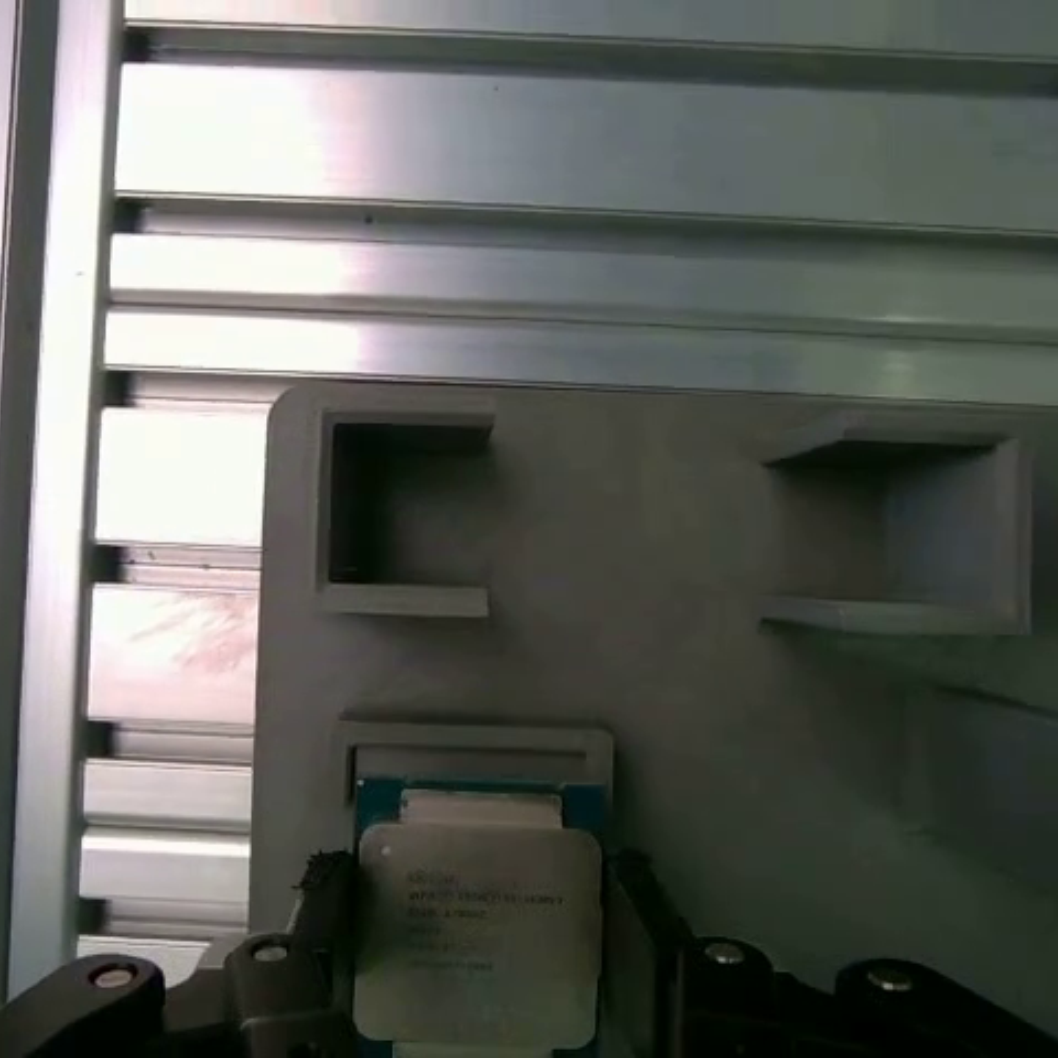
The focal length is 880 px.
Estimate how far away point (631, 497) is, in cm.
19.0
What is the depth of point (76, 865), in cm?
19.8
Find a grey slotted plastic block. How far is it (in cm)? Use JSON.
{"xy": [935, 490], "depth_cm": 16.8}
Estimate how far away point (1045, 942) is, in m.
0.187
